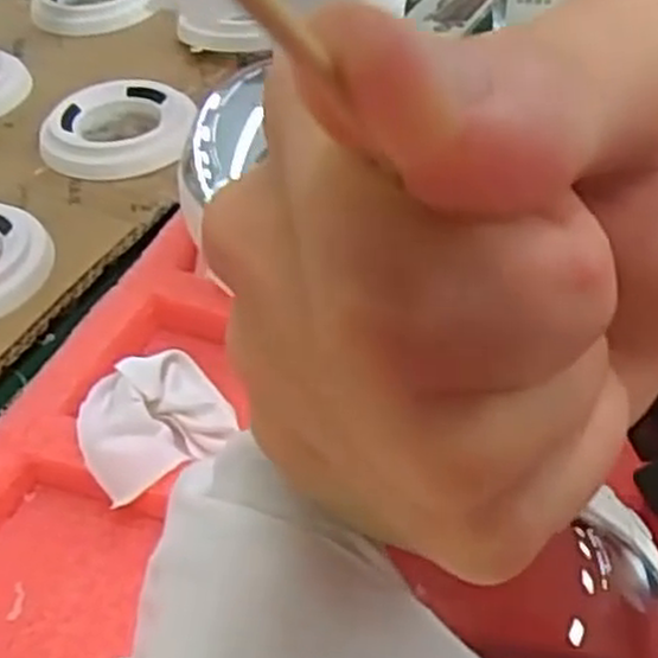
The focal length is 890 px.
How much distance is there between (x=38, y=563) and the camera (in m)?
0.230

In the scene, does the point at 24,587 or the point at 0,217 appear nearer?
the point at 24,587

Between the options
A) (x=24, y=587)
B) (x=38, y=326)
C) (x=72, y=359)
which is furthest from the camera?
(x=38, y=326)

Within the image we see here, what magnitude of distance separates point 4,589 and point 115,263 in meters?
0.155

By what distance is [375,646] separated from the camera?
0.406 feet

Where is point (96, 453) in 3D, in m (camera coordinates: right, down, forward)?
(-0.062, 0.033, 0.237)

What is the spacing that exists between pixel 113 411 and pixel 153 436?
0.60 inches

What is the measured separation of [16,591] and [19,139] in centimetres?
25.8

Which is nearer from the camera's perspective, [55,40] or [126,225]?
[126,225]

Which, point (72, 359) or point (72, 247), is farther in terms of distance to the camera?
point (72, 247)

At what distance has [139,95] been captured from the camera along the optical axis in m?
0.416

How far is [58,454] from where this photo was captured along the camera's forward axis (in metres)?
0.241

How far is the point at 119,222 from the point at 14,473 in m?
0.144

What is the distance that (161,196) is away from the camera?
362 mm

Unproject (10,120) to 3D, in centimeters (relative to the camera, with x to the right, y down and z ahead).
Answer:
(-15.2, -10.0, 42.4)

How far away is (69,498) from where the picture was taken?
244mm

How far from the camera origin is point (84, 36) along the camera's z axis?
482 millimetres

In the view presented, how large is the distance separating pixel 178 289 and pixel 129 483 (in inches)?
3.06

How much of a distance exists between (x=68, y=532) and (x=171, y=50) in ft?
0.982

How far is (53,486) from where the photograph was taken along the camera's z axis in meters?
0.247

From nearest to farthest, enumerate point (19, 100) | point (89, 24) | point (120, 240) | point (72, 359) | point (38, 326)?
point (72, 359)
point (38, 326)
point (120, 240)
point (19, 100)
point (89, 24)

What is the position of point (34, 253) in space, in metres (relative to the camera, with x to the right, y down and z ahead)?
(-0.111, -0.029, 0.336)

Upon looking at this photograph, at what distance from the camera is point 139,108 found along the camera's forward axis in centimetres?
41.5
